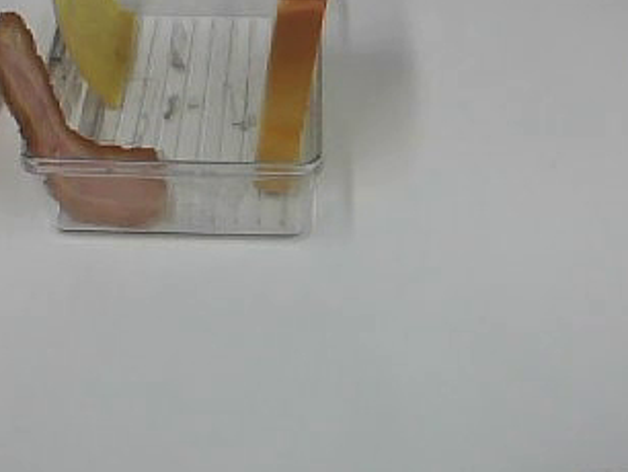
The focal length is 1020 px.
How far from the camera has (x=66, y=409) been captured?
0.41 meters

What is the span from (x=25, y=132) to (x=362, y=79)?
19.2cm

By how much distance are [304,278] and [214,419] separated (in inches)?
3.31

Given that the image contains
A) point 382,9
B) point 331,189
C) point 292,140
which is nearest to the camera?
point 292,140

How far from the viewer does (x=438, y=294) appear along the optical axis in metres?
0.46

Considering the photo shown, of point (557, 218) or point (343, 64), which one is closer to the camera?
point (557, 218)

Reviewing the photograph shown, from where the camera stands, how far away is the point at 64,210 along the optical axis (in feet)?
1.52

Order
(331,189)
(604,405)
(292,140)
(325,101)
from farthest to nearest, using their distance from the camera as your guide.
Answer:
(325,101) → (331,189) → (292,140) → (604,405)

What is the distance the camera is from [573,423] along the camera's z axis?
16.26 inches

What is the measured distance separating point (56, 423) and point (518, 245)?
0.727 ft

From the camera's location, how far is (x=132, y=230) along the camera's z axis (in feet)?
1.55

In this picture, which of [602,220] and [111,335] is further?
[602,220]

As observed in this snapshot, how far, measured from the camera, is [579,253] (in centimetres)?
47.5

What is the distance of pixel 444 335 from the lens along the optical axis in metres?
0.44

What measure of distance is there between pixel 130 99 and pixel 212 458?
0.727 feet

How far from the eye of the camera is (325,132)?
0.53 m

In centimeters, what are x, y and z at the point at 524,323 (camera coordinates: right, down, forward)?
(9.0, 3.8, 44.6)

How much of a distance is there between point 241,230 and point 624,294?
17.2cm

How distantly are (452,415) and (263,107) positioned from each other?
15.6 cm

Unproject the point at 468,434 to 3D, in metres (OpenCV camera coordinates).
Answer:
(0.061, 0.079, 0.408)

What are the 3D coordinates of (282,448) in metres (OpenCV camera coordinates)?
(-0.012, 0.084, 0.399)

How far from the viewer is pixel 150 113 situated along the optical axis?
0.53m

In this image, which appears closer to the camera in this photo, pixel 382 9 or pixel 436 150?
pixel 436 150
